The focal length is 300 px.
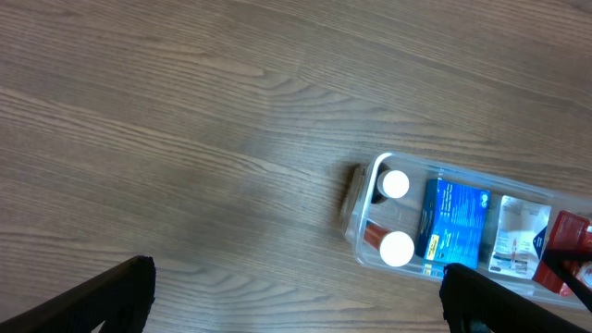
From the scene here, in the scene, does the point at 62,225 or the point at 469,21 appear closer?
the point at 62,225

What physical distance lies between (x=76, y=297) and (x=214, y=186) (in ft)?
1.135

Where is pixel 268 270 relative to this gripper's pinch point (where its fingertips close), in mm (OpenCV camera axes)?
(-39, 107, 316)

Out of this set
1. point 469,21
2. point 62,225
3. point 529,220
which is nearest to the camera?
point 62,225

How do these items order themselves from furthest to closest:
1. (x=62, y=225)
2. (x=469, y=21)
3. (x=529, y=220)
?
1. (x=469, y=21)
2. (x=529, y=220)
3. (x=62, y=225)

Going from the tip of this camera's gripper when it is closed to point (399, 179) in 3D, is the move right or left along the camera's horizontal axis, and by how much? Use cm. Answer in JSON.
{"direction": "right", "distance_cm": 10.8}

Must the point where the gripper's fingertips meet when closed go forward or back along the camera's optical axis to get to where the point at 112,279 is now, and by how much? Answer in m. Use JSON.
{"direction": "back", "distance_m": 0.020}

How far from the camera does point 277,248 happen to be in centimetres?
41.4

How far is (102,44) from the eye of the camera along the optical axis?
0.393m

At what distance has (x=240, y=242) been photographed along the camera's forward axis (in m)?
0.407

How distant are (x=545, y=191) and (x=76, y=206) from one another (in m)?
0.650

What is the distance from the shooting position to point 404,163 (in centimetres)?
44.1

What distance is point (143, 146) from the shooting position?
39.5 centimetres

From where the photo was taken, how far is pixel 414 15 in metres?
0.451

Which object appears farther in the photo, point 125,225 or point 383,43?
point 383,43

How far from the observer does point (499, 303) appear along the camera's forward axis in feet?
0.228

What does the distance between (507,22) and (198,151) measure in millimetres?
514

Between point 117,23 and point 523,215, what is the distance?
607mm

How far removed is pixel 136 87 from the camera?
0.396m

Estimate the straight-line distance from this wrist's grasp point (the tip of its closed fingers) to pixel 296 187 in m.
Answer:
0.324

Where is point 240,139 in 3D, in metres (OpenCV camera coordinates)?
(-0.079, -0.039, 0.411)

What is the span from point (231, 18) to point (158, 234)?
1.019 feet

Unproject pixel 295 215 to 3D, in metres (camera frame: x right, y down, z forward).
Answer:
(-0.003, 0.066, 0.418)

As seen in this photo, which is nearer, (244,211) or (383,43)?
(244,211)

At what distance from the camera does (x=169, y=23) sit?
405 mm

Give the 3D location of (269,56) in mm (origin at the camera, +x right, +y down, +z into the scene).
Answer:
(-39, -155, 420)

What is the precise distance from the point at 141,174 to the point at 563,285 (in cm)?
50.2
